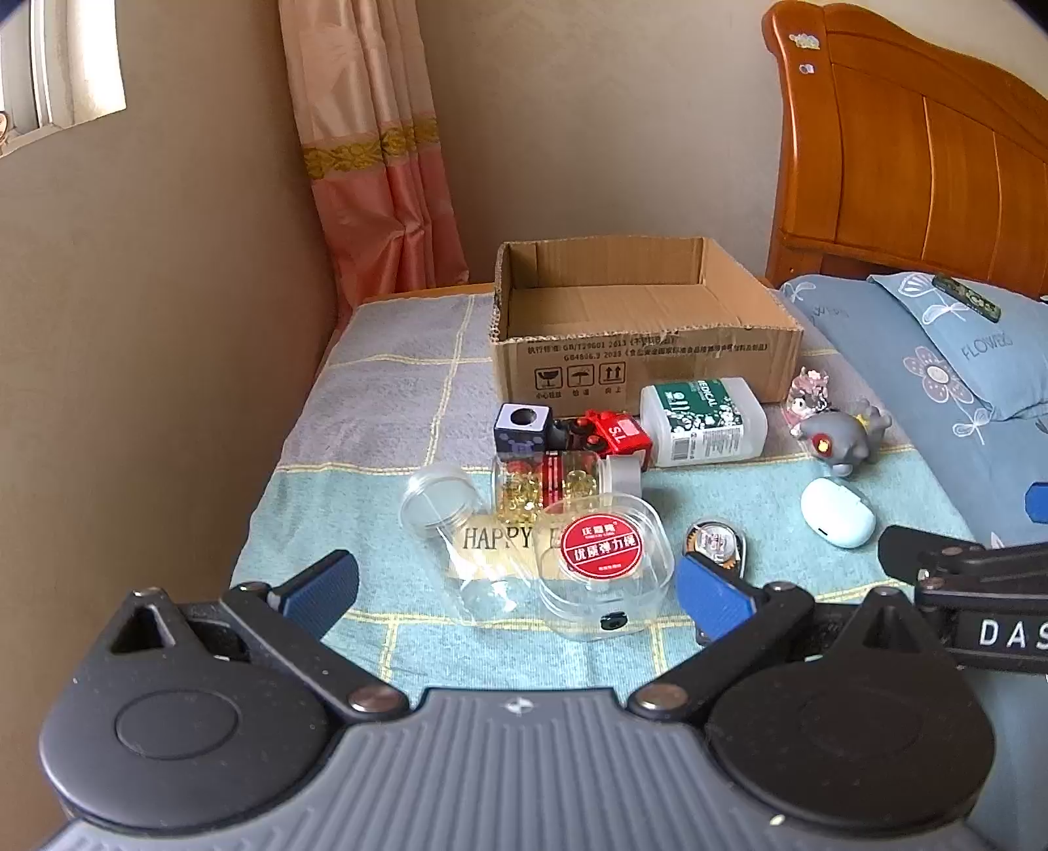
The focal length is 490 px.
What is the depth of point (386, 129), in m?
0.64
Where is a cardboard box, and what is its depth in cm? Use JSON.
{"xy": [598, 338], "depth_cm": 34.4}
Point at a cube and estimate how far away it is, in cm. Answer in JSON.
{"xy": [518, 423], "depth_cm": 33.7}
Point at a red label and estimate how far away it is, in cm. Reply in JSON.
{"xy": [598, 544], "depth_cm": 25.6}
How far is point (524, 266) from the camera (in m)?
0.55
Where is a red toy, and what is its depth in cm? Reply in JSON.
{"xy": [609, 433], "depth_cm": 34.3}
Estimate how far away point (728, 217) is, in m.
0.98
